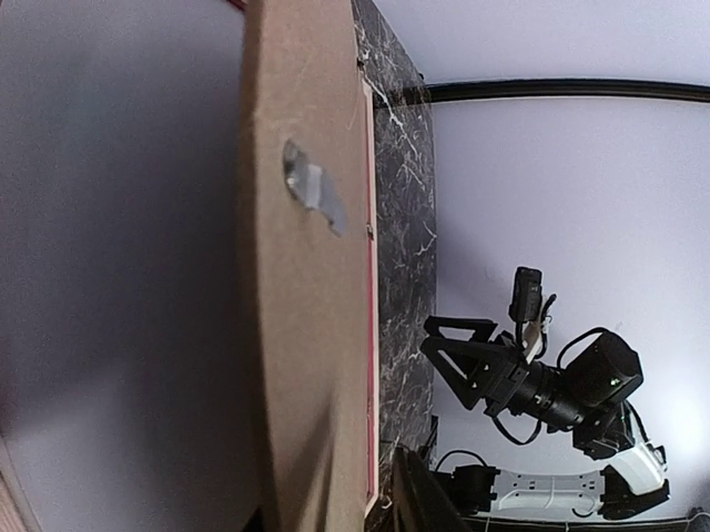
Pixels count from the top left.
<question>Are the camera and the spot at pixel [469, 61] more than 40 centimeters apart?
[A] Yes
[B] No</question>
<answer>[A] Yes</answer>
<question>Please tell me the depth of the spot at pixel [637, 512] as seen from the camera.
[A] 119.2 centimeters
[B] 55.2 centimeters
[C] 81.1 centimeters
[D] 37.6 centimeters</question>
<answer>[D] 37.6 centimeters</answer>
<question>hey which is further back, the spot at pixel [493, 495] or the spot at pixel [547, 100]
[A] the spot at pixel [493, 495]
[B] the spot at pixel [547, 100]</question>
<answer>[B] the spot at pixel [547, 100]</answer>
<question>Camera-to-spot at pixel [509, 364] range?
[A] 66.4 centimeters
[B] 31.5 centimeters</question>
<answer>[B] 31.5 centimeters</answer>
<question>Estimate how far from the lens the spot at pixel [520, 125] is.
[A] 114.4 centimeters
[B] 71.4 centimeters
[C] 44.5 centimeters
[D] 183.5 centimeters</question>
<answer>[B] 71.4 centimeters</answer>
